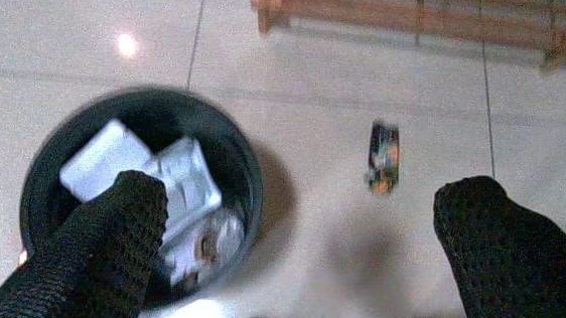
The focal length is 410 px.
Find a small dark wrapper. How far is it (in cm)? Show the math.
Position in the image: (383, 156)
Edges: (382, 122), (382, 193)
Size in the image = 193 − 122 = 71 px
Physical size ≈ 12.1 cm
Depth = focal length × physical size ÷ size in the image = 410 × 12.1 ÷ 71 = 69.9 cm
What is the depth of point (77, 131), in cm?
45.6
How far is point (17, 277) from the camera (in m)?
0.061
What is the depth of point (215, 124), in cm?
49.5
